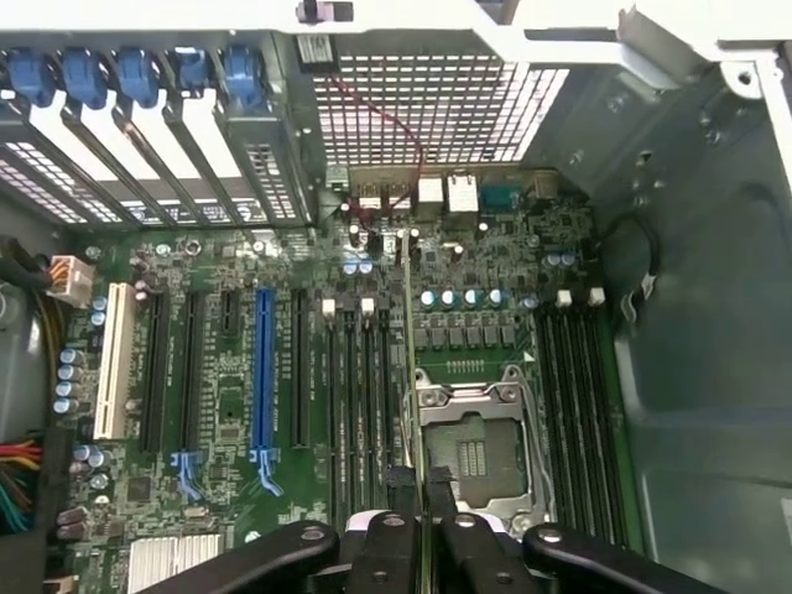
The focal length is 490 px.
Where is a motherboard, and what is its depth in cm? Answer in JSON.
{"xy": [260, 413], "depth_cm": 26.6}
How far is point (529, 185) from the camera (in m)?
0.297
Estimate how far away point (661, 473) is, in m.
0.252
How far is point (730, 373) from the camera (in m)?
0.197
